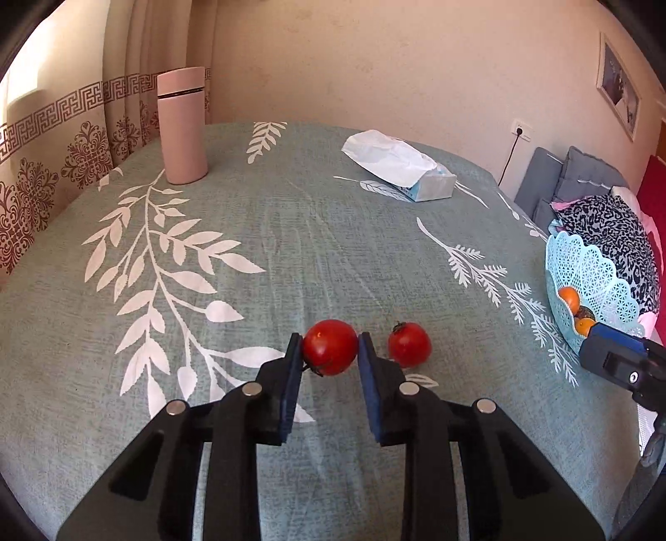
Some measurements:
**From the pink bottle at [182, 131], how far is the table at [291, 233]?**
20.7cm

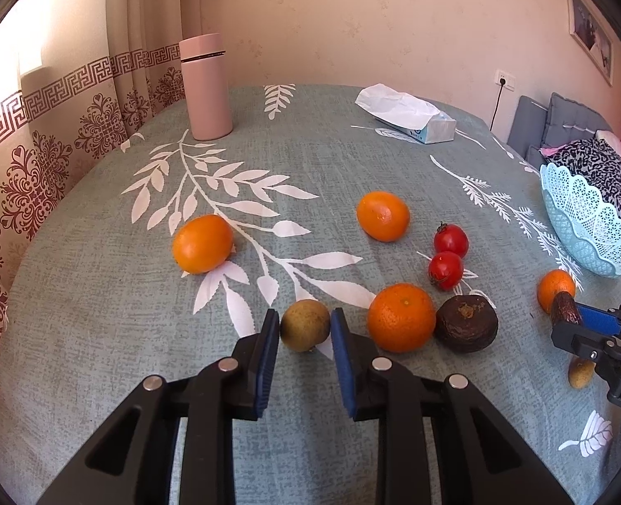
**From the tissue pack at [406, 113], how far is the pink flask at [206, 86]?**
29.0cm

